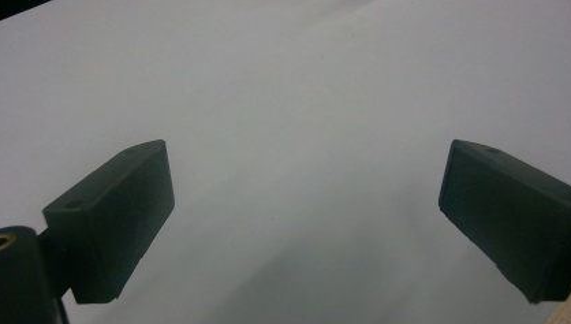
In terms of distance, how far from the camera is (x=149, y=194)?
0.270 feet

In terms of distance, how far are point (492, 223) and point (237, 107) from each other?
152 millimetres

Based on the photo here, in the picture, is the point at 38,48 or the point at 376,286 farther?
the point at 38,48

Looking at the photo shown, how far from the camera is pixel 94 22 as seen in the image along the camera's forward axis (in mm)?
299

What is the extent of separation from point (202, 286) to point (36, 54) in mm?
290

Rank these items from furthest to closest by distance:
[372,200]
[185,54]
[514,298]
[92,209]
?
[185,54]
[372,200]
[514,298]
[92,209]

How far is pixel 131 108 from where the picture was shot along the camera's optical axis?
203 millimetres

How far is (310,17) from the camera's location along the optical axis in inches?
9.58

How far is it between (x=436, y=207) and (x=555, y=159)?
6.1 centimetres

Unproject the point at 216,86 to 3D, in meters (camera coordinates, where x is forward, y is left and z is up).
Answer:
(0.204, 0.047, 0.052)

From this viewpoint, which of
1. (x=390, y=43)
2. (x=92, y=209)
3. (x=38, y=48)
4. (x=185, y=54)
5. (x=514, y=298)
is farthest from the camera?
(x=38, y=48)

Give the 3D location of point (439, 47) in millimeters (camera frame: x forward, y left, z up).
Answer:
(196, -102, 77)

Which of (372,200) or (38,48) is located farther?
(38,48)

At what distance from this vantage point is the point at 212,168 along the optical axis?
0.524ft

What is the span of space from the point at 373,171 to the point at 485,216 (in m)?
0.08

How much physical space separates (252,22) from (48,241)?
0.24 m

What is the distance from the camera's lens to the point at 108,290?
0.07 metres

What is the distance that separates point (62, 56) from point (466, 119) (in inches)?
12.68

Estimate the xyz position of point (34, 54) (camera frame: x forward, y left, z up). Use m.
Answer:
(0.273, 0.232, 0.100)

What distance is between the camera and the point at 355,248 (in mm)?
122

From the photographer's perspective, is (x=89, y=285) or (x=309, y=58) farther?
(x=309, y=58)

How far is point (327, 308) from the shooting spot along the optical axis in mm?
110

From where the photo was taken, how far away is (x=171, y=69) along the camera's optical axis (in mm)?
226
